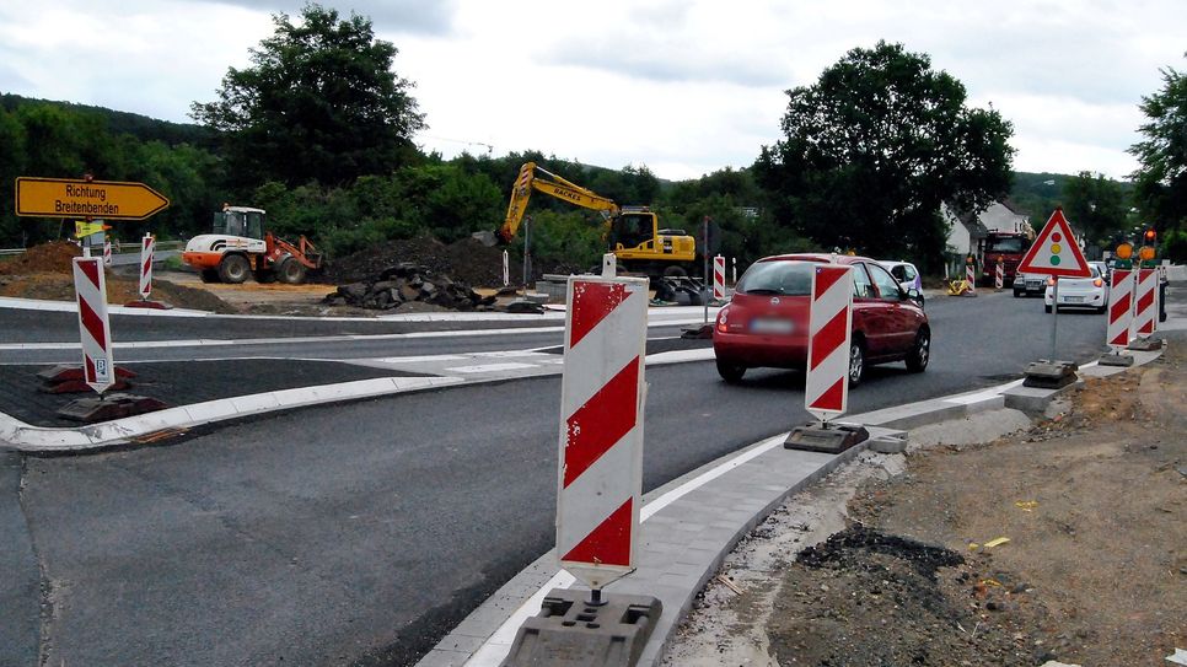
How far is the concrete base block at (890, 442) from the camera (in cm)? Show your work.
Edges: (867, 441), (907, 441)
Physical size: about 32.9 cm
Apparent size = 907 - 867 = 40 px
Focal length: about 1080 px
Depth = focal length * physical size / apparent size = 1080 * 32.9 / 40 = 888.3 cm
